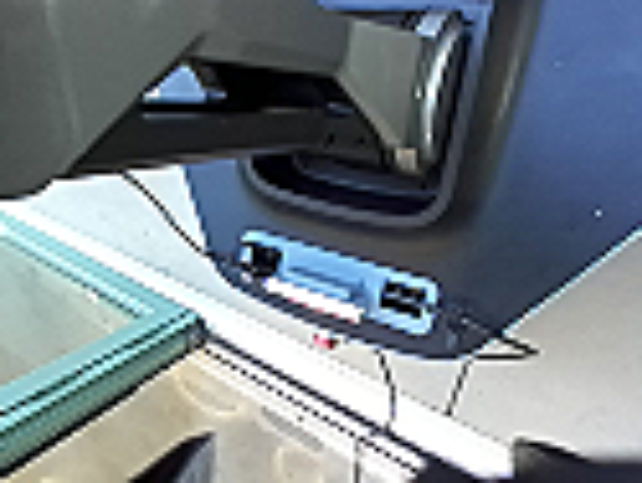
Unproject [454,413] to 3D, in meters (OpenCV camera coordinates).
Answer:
(0.232, 0.301, 0.819)

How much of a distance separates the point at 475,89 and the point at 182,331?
94.7cm

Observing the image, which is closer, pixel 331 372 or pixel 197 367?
pixel 331 372

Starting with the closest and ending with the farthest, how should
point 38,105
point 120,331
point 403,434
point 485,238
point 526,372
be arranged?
1. point 38,105
2. point 485,238
3. point 526,372
4. point 403,434
5. point 120,331

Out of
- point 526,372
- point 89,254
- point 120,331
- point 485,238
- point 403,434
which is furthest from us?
point 89,254

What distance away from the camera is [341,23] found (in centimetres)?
25.6

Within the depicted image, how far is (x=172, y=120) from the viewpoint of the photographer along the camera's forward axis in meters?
0.194

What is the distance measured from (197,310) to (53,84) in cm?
107.8

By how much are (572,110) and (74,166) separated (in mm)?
351

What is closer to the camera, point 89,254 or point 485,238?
point 485,238

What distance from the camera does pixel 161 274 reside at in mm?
1206

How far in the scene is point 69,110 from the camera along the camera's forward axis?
136mm

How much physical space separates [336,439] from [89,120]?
3.072ft

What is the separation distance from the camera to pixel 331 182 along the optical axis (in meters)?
0.497

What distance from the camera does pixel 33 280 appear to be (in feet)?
4.551

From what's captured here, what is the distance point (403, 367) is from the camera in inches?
34.36

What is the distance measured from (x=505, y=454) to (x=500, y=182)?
0.583 meters

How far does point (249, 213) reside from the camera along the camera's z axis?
1.749 ft

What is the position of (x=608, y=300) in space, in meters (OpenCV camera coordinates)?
(0.388, 0.080, 0.644)

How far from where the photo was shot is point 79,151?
0.145m

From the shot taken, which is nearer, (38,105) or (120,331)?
(38,105)

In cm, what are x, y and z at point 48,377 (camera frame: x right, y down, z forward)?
(-52.7, 26.4, 87.6)

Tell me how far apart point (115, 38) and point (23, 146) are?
0.044 meters
